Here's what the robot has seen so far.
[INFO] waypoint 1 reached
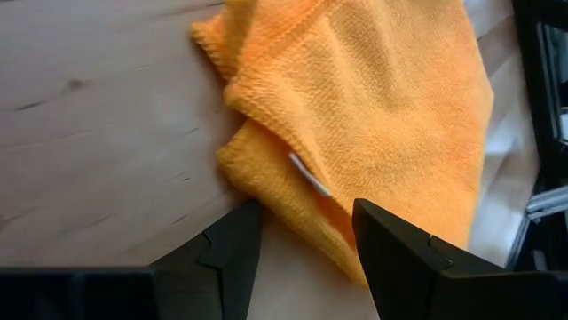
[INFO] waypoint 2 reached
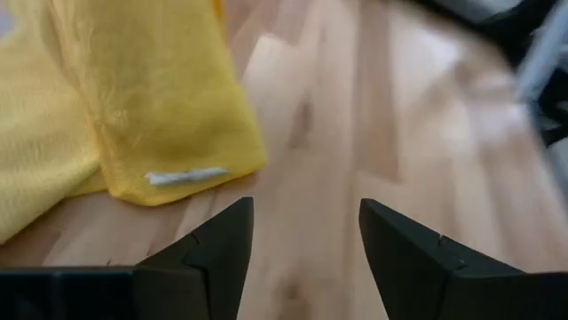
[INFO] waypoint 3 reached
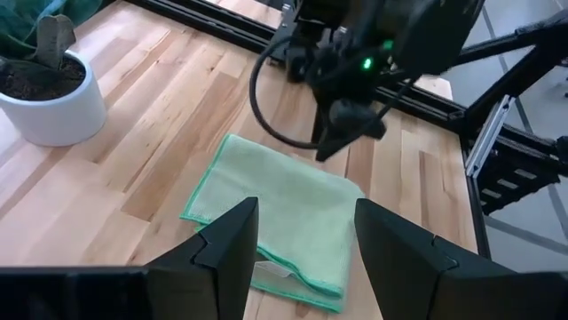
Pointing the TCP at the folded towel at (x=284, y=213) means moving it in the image down.
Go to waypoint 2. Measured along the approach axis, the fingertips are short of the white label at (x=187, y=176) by four centimetres.
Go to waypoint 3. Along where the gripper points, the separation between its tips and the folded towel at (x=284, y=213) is twenty-five centimetres.
